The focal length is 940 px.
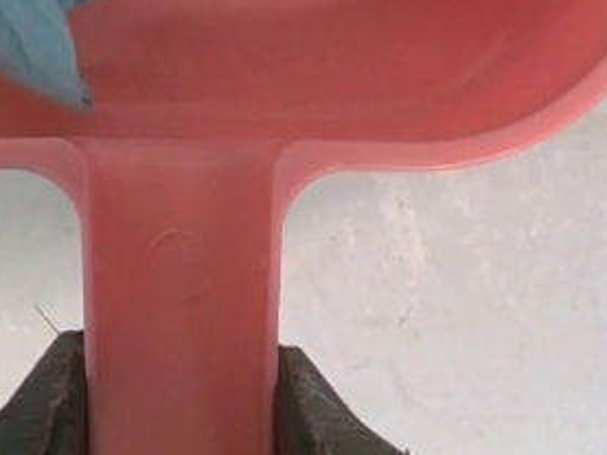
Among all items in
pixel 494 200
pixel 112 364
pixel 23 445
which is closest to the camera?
pixel 23 445

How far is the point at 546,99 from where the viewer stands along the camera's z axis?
0.13 metres

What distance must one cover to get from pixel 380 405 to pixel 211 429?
90 mm

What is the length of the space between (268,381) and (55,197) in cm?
7.9

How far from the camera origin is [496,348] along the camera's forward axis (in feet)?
0.69

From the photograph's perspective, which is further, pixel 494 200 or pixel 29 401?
pixel 494 200

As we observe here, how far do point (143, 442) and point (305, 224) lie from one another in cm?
7.9

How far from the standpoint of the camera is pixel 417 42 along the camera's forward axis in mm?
158

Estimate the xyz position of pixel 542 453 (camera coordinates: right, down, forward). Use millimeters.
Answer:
(54, 52, 219)

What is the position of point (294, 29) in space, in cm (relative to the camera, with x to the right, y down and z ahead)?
(-0.2, -3.3, 15.8)

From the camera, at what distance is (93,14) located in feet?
0.51

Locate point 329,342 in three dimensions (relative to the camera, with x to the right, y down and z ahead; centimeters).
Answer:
(0.5, 2.5, 20.3)

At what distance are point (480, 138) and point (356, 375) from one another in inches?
3.57

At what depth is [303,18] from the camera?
0.16 m

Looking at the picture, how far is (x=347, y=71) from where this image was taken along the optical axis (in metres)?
0.16

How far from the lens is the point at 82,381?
119mm

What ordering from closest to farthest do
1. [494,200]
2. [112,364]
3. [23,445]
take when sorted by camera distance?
[23,445], [112,364], [494,200]

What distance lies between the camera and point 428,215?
196mm

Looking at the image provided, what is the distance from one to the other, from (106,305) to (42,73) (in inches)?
1.47

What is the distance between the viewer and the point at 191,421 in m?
0.12

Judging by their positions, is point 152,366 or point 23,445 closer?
point 23,445

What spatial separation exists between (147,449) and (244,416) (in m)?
0.01

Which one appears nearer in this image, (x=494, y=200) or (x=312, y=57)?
(x=312, y=57)
